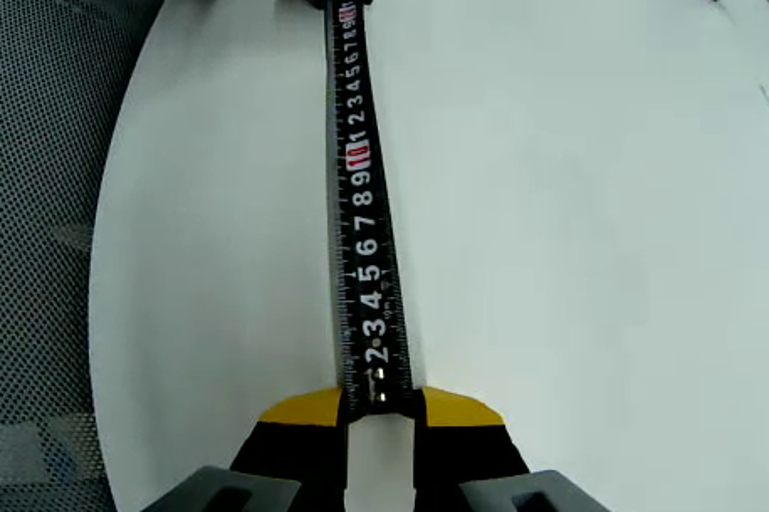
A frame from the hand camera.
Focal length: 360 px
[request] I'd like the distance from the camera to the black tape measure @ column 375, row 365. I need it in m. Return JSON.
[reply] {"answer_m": 0.111}
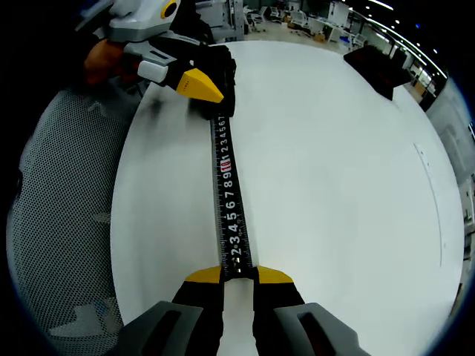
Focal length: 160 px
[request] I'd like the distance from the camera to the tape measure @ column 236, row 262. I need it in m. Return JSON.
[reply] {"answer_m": 0.108}
